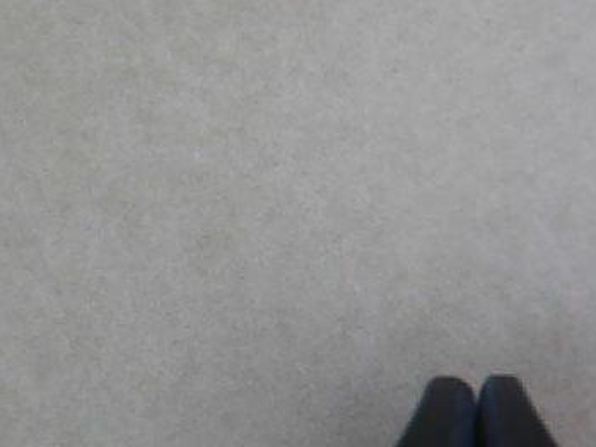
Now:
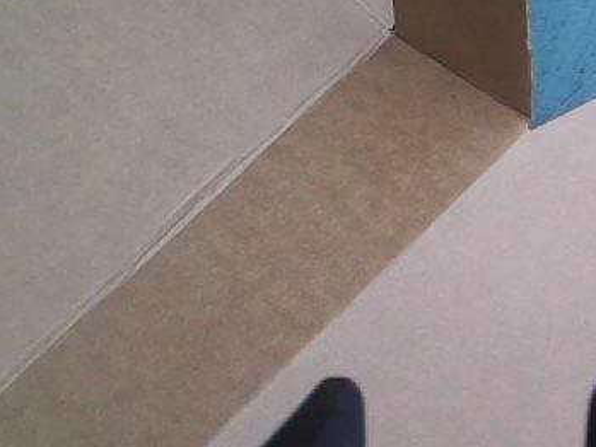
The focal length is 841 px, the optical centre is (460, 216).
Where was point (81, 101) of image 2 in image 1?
[259, 225]
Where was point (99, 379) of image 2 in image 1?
out of view
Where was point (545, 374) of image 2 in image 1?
out of view
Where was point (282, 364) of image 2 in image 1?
out of view
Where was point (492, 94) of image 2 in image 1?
out of view
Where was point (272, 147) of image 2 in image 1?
out of view
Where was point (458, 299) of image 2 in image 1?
out of view
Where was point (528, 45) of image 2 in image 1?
out of view
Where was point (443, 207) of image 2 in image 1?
out of view
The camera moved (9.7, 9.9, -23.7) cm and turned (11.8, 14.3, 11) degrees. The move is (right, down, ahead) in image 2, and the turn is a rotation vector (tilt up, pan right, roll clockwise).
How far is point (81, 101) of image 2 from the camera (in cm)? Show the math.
Match in image 1: (259, 225)
Lens distortion: small
Without the rotation = (259, 225) rotated by (-11.8, -14.3, -11) degrees = (32, 477)
Shift in y = 477 - 101 = 376 px
Pixels from centre = 477 - 216 = 261 px
Depth = (focal length * move down - pixels from centre * move ahead) / shift = (841 * 9.9 - 261 * (-23.7)) / 376 = (8325.9 - (-6185.7)) / 376 = 14511.6 / 376 = 38.6 cm
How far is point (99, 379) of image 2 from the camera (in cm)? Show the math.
Match in image 1: out of view, so can't triangulate
Depth ≈ 33.9 cm
